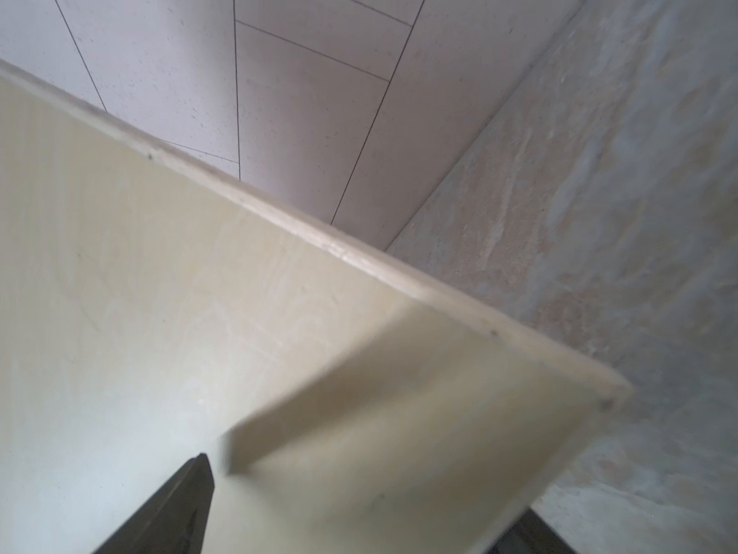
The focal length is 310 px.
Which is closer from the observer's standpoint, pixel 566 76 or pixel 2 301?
pixel 2 301

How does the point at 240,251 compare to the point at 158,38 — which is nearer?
the point at 240,251

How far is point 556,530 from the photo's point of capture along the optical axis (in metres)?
0.12

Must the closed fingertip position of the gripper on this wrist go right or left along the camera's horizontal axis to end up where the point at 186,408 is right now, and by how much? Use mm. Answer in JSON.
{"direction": "left", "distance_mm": 43}

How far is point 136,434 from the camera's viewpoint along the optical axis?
0.304ft

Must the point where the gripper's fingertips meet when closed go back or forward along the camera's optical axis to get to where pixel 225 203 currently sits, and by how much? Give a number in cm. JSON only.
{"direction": "back", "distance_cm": 2.7}

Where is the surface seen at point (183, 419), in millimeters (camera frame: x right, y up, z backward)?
(-55, -40, -84)

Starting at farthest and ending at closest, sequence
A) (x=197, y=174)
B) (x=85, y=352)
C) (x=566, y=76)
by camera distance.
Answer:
(x=566, y=76) > (x=85, y=352) > (x=197, y=174)

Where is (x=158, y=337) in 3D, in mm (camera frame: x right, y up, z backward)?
(-60, -16, -81)

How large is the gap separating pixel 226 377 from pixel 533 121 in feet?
0.68

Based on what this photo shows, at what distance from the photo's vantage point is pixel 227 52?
23.9cm

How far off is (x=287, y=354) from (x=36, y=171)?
90 mm

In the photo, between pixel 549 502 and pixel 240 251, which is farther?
pixel 549 502

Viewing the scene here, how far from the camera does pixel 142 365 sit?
3.37 inches

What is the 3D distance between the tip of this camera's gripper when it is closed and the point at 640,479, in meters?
0.10

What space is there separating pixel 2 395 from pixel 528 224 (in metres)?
0.26

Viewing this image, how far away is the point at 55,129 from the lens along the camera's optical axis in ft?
0.24

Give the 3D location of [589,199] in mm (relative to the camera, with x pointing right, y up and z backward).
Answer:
(94, 31, -149)

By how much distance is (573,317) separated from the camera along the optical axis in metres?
0.14

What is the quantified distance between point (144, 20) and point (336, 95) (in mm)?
151

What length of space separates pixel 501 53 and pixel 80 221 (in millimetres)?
249

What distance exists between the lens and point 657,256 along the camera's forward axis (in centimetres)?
11.8

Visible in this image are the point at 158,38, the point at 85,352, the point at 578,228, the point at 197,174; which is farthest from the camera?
the point at 158,38

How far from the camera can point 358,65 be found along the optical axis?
23.8 centimetres

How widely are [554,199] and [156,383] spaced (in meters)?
0.19

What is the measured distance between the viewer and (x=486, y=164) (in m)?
0.23

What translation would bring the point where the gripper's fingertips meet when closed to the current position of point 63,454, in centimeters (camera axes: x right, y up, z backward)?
(-11.3, -1.2, -1.7)
